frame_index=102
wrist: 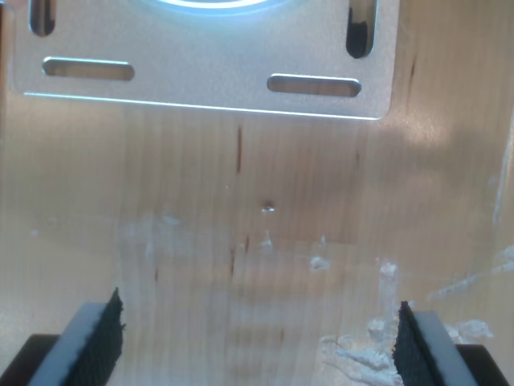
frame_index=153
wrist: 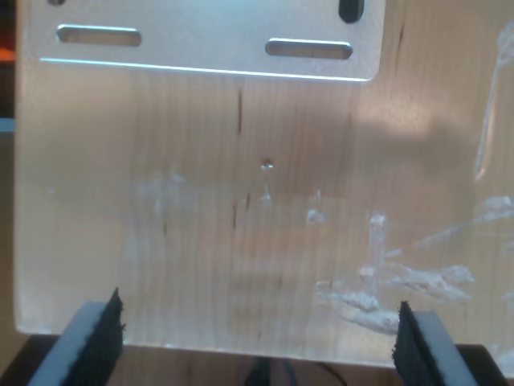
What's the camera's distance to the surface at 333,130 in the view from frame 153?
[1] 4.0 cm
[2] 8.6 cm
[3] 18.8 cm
[3]
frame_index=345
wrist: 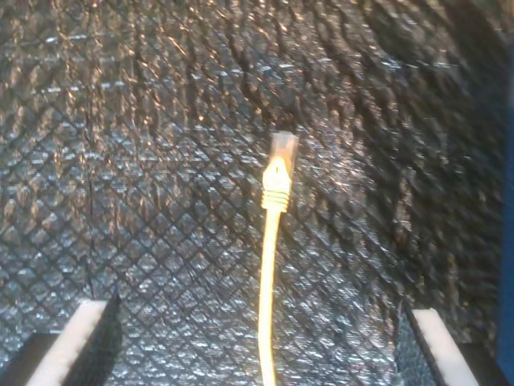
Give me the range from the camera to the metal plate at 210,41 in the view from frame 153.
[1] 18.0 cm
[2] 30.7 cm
[1]
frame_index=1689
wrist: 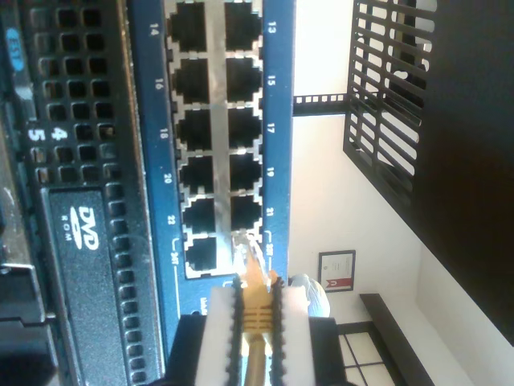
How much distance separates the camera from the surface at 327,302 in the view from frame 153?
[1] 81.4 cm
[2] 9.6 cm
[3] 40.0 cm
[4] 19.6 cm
[4]
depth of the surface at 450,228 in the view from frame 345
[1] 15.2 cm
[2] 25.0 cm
[2]
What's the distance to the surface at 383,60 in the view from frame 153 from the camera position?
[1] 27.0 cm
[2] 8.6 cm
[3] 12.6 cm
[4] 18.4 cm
[4]
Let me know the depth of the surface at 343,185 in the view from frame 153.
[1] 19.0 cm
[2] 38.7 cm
[1]
